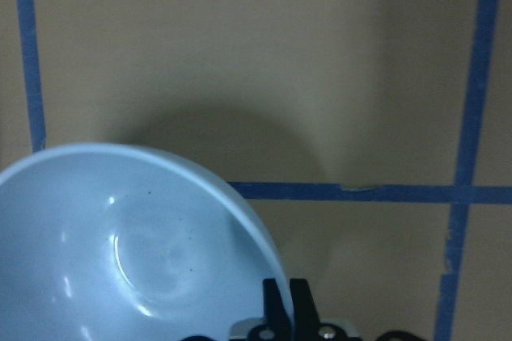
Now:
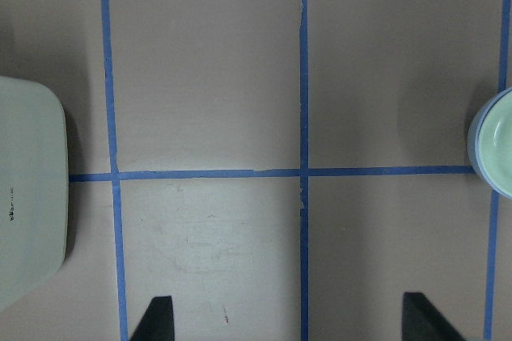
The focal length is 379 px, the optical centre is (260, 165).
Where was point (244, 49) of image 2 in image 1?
out of view
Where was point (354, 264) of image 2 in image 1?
out of view
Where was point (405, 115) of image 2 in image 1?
out of view
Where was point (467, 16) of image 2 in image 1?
out of view
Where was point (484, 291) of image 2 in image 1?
out of view
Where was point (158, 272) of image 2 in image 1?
out of view
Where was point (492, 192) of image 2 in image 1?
out of view
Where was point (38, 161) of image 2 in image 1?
out of view
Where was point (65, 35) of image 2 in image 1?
out of view
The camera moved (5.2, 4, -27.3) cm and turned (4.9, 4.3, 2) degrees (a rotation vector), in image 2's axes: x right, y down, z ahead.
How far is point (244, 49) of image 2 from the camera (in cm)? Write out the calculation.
In image 1: out of view, so can't triangulate
Estimated depth ≈ 45.8 cm
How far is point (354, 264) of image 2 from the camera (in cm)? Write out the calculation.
In image 1: out of view, so can't triangulate
Estimated depth ≈ 50.2 cm
